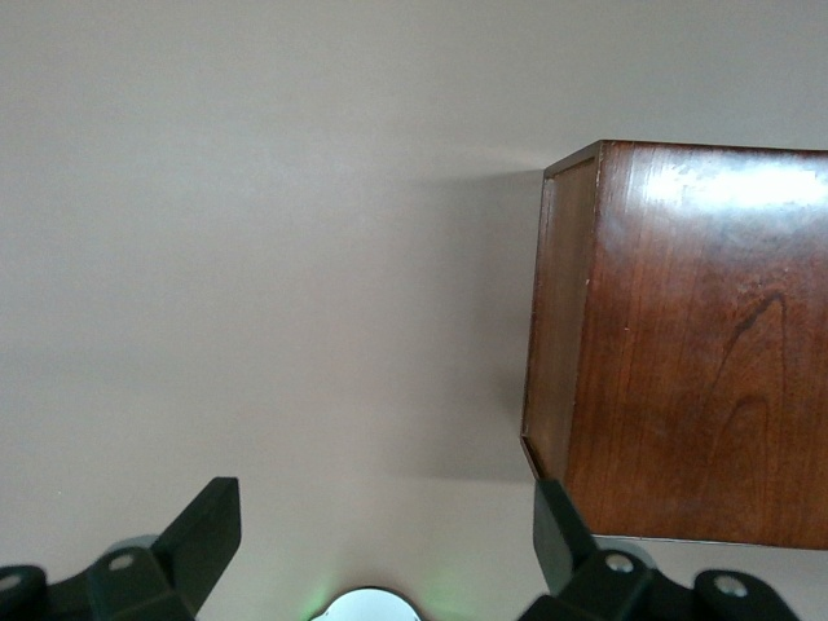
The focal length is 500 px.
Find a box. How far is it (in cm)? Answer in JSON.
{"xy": [686, 337], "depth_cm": 41.7}
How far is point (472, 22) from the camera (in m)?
0.575
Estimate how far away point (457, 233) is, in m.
0.615
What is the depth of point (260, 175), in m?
0.611
